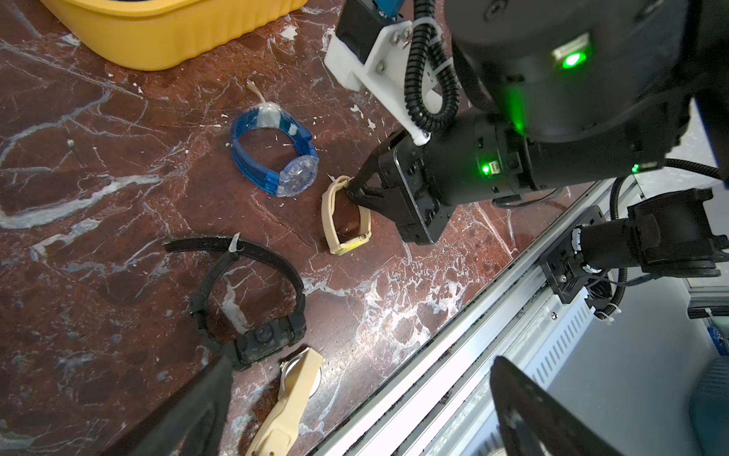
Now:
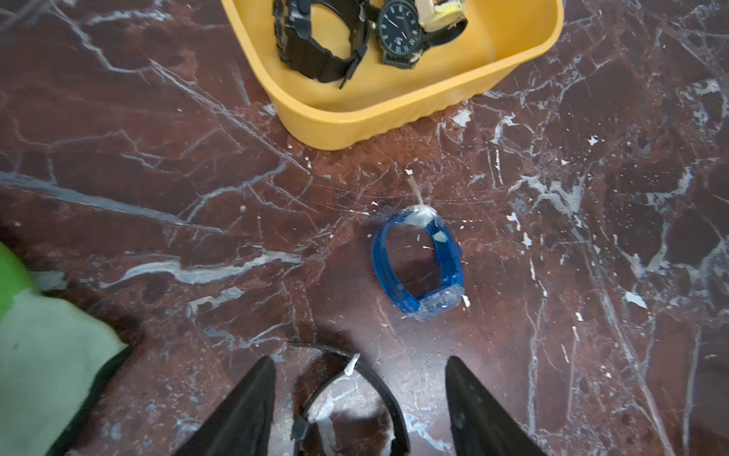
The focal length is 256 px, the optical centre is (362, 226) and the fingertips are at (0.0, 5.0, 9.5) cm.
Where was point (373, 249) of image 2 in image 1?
[233, 153]
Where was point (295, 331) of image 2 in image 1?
[174, 242]
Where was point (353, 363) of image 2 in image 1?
[235, 241]
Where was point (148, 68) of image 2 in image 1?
out of view
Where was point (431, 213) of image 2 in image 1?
[277, 109]
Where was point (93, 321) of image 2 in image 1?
out of view
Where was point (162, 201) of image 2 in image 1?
out of view
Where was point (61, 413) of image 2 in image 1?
out of view
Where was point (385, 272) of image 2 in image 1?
[250, 168]
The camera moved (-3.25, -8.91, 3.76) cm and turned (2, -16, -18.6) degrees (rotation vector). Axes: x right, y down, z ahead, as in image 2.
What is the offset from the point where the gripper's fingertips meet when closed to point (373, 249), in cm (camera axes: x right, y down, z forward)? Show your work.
In image 1: (233, 153)
Lens distortion: small
With the camera's turn undone = (233, 153) rotated by (-2, 16, 18.6) degrees = (338, 145)
Parallax in y = 145 - 249 = -104 px
Pixels from centre = 145 - 226 = -81 px
Depth = (focal length * move down - pixels from centre * move ahead) / parallax = (256 * (-8.91) - (-81) * 3.76) / (-104) = (-2280.96 - (-304.56)) / (-104) = -1976.4 / (-104) = 19.0 cm
Right of the camera = (x - centre x) * depth / focal length = (373 - 362) * 19.0 / 256 = 0.8 cm
Down from the camera = (y - centre y) * depth / focal length = (249 - 226) * 19.0 / 256 = 1.7 cm
Offset = (right, down, depth) - fingertips = (0.8, 1.7, 19.0) - (0.0, 5.0, 9.5) = (0.8, -3.3, 9.5) cm
Between the fingers? no
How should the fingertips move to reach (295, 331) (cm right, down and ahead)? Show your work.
In image 1: (174, 242)
Lens distortion: small
With the camera's turn undone = (174, 242) rotated by (-2, 16, 18.6) degrees = (269, 206)
Parallax in y = 206 - 331 = -125 px
Pixels from centre = 206 - 226 = -20 px
Depth = (focal length * move down - pixels from centre * move ahead) / parallax = (256 * (-8.91) - (-20) * 3.76) / (-125) = (-2280.96 - (-75.2)) / (-125) = -2205.76 / (-125) = 17.6 cm
Right of the camera: about -4.6 cm
Down from the camera: about 6.7 cm
Offset = (right, down, depth) - fingertips = (-4.6, 6.7, 17.6) - (0.0, 5.0, 9.5) = (-4.6, 1.7, 8.1) cm
Between the fingers? no
